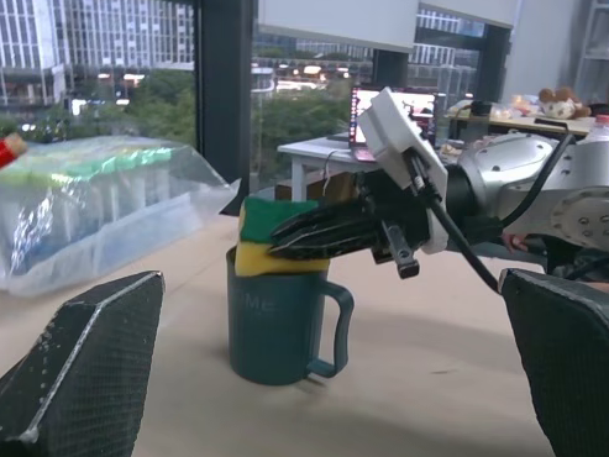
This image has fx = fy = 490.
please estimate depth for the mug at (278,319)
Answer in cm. 34.1 centimeters
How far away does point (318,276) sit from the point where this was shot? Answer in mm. 334 millimeters
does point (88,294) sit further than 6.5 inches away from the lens No
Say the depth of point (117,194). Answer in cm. 53.9 centimeters
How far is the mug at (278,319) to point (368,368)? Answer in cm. 9.7 centimeters
